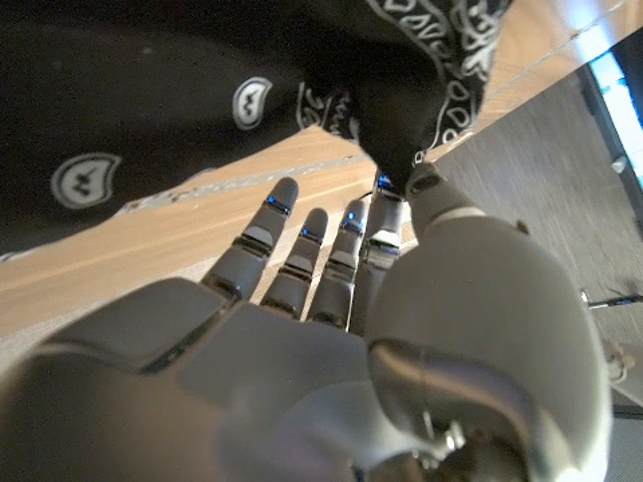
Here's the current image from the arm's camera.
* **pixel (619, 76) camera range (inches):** 44.9
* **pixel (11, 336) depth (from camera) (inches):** 14.1
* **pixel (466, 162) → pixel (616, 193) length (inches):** 29.2
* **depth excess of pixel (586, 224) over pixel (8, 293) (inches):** 43.6
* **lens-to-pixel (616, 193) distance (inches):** 48.9
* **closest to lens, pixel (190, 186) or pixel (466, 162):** pixel (190, 186)
